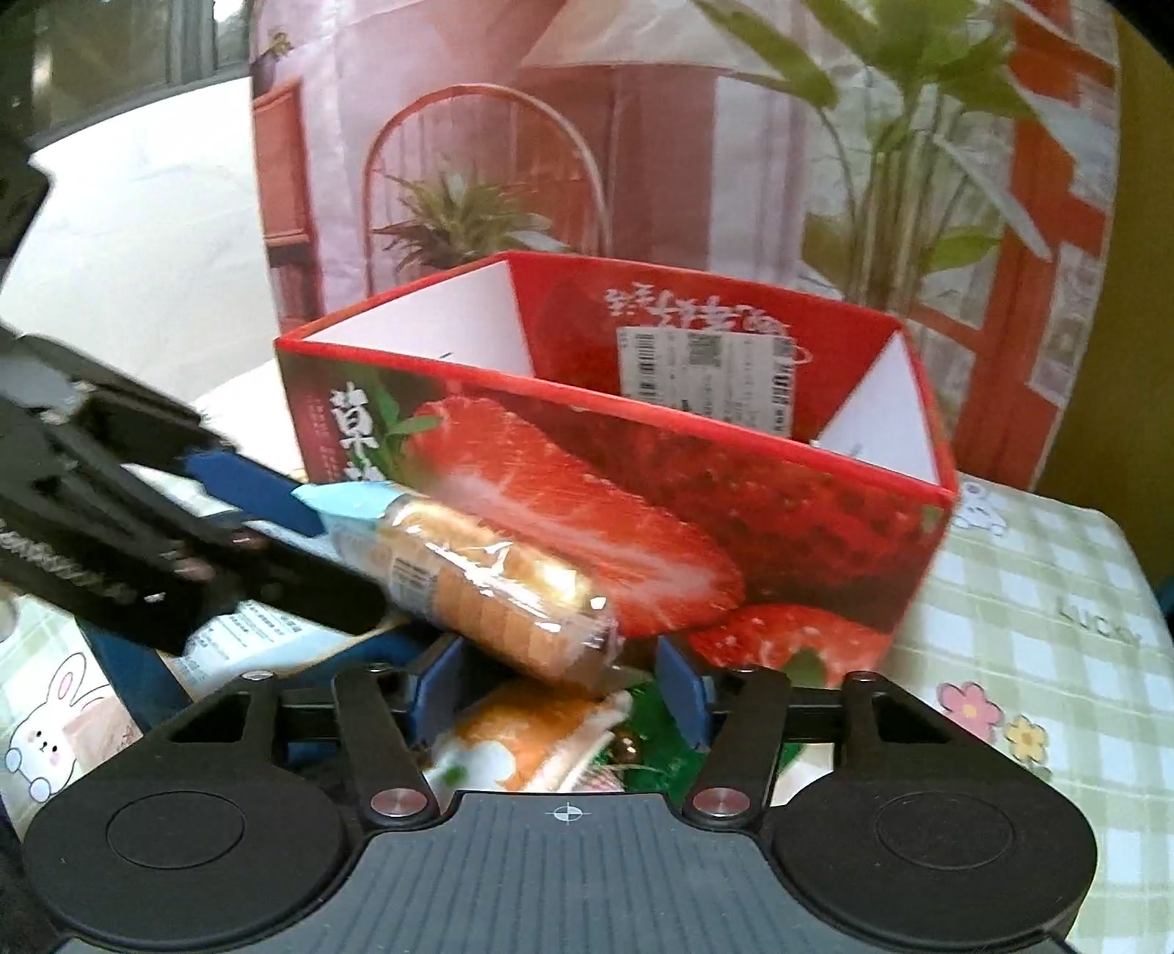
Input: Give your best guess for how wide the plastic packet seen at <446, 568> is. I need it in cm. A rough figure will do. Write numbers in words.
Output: Three centimetres
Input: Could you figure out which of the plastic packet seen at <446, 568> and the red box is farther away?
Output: The red box
